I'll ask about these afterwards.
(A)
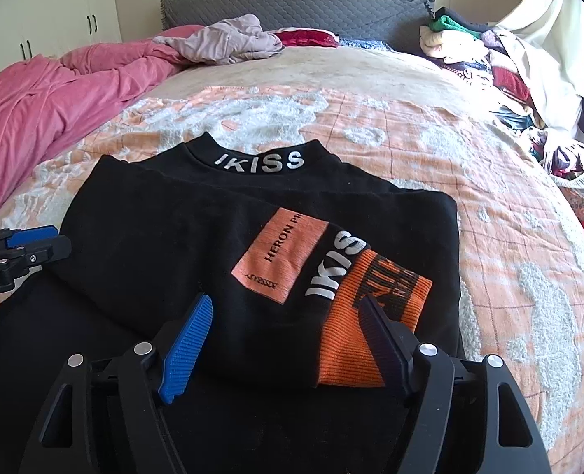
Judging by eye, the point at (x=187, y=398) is 11 cm from the camera.
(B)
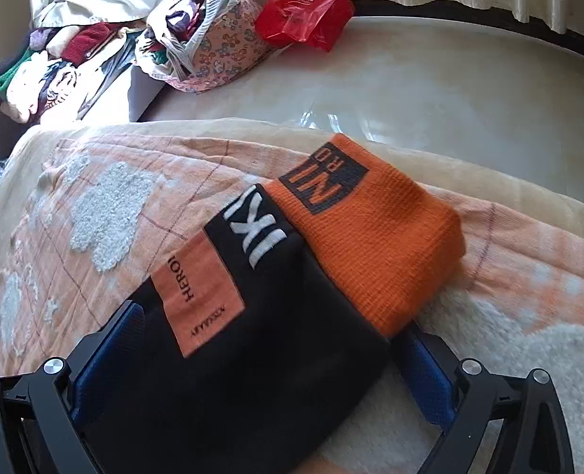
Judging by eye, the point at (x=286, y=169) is 14 cm from the camera.
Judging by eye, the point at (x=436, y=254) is 8 cm from the camera.
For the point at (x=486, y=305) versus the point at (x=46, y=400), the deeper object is the point at (x=486, y=305).
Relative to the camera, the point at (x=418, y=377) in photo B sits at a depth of 8 cm.
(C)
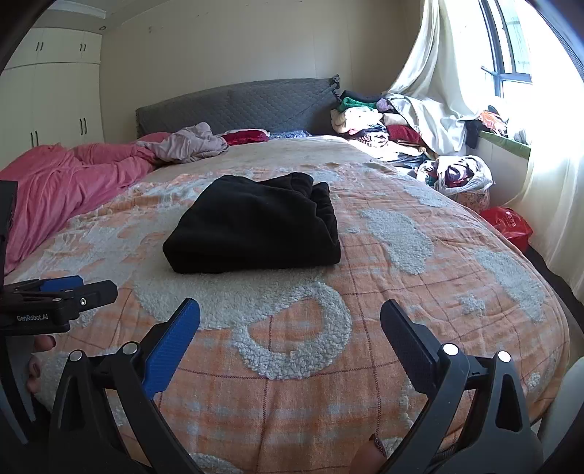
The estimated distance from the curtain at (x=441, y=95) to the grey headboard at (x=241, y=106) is 186 cm.
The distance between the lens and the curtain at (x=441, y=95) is 130 cm.
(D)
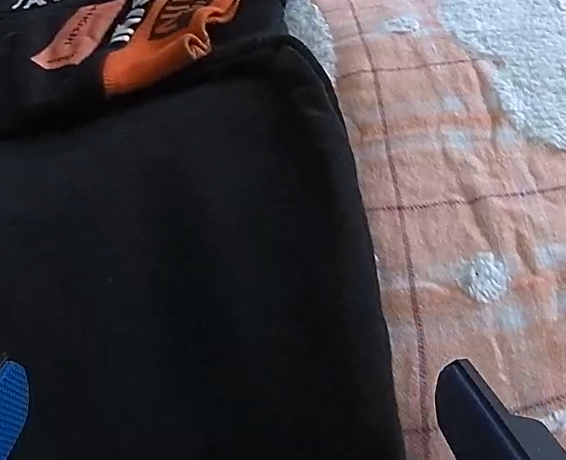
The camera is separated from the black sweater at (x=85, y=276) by 17 cm.
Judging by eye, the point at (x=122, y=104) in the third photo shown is 176 cm from the camera.
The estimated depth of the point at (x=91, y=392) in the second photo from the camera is 6 cm.
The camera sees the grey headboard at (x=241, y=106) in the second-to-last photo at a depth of 182 cm.
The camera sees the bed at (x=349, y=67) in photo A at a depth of 69 cm.
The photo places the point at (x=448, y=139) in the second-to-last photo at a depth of 129 cm.
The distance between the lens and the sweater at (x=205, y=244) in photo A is 17 cm.
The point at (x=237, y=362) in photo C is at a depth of 15 cm.
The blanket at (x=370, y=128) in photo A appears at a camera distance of 33 cm.
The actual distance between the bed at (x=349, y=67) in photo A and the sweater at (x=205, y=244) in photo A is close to 82 cm.
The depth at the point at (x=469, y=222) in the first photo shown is 20 cm.
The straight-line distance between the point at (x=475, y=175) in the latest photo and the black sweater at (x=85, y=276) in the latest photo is 14 cm.
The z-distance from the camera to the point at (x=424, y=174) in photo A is 25 cm.
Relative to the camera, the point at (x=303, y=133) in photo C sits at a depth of 181 cm.
